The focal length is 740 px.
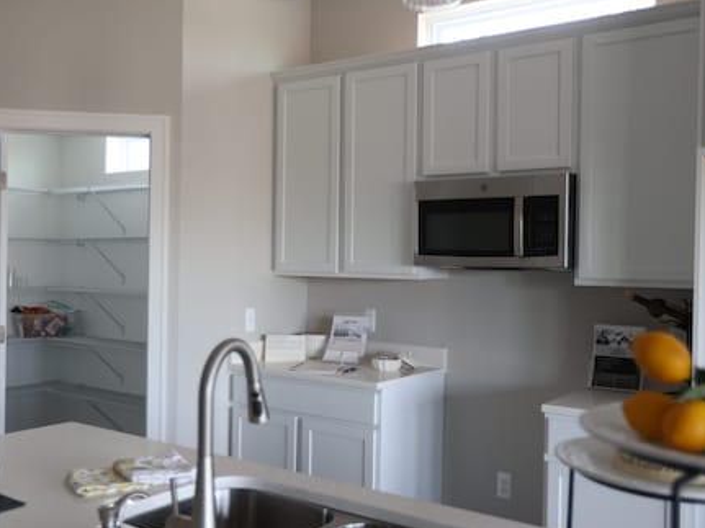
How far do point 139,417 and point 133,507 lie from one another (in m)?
3.39

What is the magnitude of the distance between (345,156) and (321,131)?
21 centimetres

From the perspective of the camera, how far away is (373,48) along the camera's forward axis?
389cm

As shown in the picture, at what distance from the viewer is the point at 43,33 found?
10.9 ft

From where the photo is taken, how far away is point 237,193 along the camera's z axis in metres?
3.70

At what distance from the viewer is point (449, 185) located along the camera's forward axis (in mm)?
3219

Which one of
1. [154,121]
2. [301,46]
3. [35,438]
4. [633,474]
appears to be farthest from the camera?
[301,46]

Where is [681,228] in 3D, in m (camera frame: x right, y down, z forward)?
(1.20, -0.13, 2.67)

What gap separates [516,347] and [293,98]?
168 centimetres

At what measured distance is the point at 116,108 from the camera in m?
3.40

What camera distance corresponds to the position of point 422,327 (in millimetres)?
3679

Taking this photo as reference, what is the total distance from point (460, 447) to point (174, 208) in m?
1.78

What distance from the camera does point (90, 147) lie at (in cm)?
508

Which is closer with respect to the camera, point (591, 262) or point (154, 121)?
point (591, 262)

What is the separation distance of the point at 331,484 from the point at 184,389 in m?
1.84

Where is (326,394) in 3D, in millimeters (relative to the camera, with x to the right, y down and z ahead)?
(-118, 593, 3324)

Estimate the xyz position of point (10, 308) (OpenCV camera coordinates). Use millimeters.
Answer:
(-2272, 295, 4921)

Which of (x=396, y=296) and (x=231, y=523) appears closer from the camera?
(x=231, y=523)

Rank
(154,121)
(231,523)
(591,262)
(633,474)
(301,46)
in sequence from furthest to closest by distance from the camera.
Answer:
1. (301,46)
2. (154,121)
3. (591,262)
4. (231,523)
5. (633,474)

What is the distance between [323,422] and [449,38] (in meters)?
1.99

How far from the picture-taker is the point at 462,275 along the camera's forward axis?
11.6ft

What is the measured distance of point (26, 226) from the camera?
16.8 feet

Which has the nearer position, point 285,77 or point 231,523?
point 231,523
